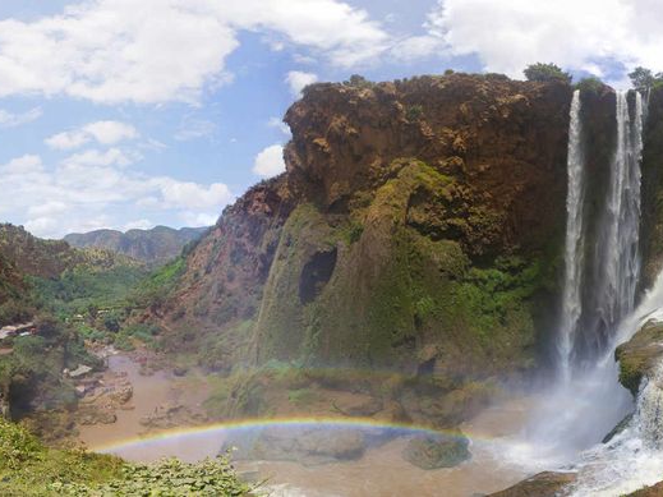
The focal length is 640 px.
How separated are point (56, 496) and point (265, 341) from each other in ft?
97.6

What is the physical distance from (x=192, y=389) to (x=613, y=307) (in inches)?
1120

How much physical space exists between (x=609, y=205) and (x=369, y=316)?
1429 cm

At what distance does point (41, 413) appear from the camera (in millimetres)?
37172

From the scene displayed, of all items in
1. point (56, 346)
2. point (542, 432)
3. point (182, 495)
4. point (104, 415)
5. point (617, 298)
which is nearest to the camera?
point (182, 495)

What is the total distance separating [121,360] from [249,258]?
592 inches

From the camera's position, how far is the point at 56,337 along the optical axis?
1884 inches

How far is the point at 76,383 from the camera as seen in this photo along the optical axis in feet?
155

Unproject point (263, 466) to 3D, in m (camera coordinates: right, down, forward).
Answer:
(-2.73, 8.88, 26.20)

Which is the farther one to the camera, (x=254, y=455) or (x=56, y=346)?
(x=56, y=346)

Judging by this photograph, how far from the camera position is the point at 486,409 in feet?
99.0

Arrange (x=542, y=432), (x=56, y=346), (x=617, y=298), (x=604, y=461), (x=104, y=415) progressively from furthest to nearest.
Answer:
1. (x=56, y=346)
2. (x=104, y=415)
3. (x=617, y=298)
4. (x=542, y=432)
5. (x=604, y=461)

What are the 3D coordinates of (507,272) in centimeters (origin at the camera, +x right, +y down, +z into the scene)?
(1014, 139, 3616)

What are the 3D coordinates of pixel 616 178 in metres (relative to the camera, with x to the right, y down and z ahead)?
(15.31, -3.78, 33.46)

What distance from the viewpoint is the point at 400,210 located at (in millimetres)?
34707

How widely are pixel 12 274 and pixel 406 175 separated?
3328 cm

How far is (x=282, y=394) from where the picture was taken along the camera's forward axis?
31943 millimetres

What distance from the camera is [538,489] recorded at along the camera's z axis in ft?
56.6

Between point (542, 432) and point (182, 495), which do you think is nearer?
point (182, 495)

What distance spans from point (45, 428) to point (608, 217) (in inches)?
1266

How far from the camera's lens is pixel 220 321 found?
2179 inches
